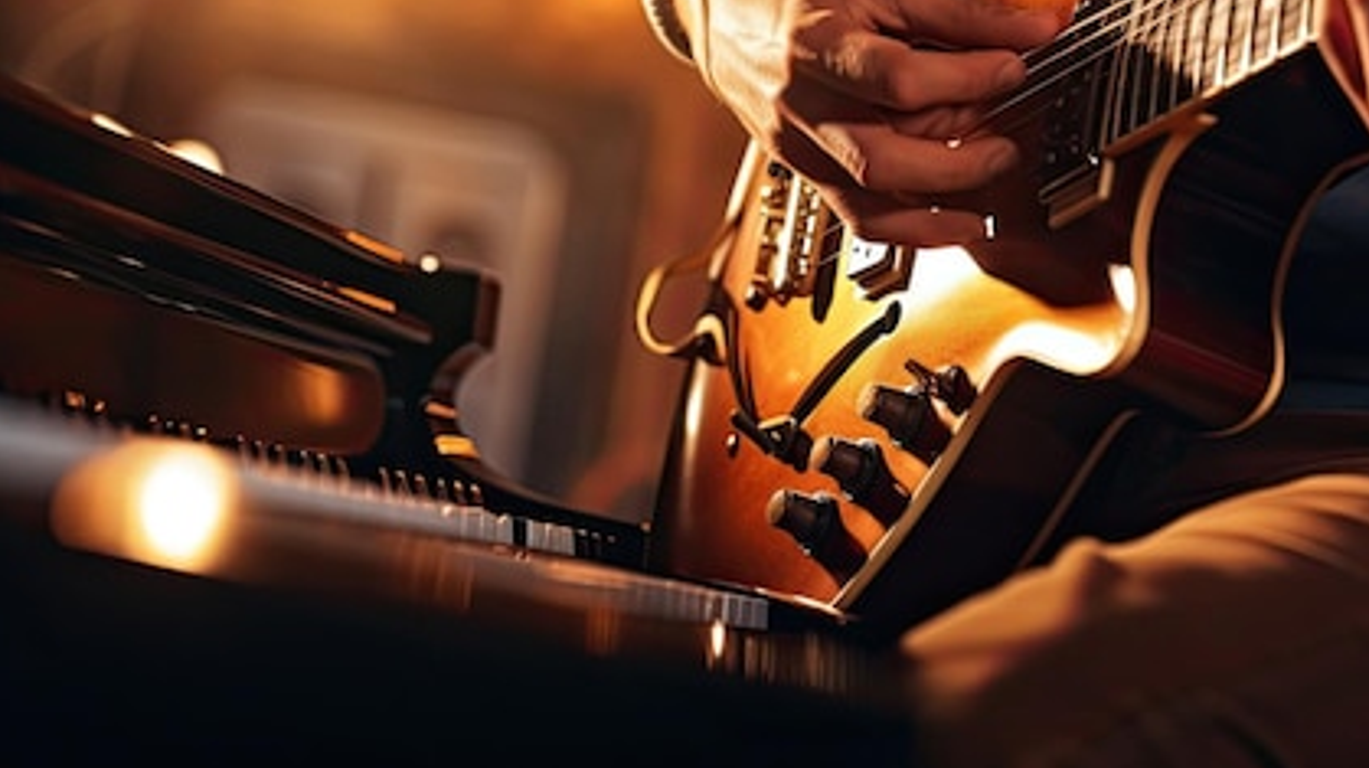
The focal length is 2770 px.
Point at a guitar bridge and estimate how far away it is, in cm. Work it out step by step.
Position in the image: (785, 240)
Edges: (779, 302), (792, 171)
Apparent size = √((792 - 779)² + (302 - 171)²) = 132 px
Actual size ≈ 6.0 cm
Distance from the camera = focal length × actual size / apparent size = 2770 × 6.0 / 132 = 125.9 cm
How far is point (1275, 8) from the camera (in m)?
0.958
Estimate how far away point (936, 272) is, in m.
1.107
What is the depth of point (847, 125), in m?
1.085
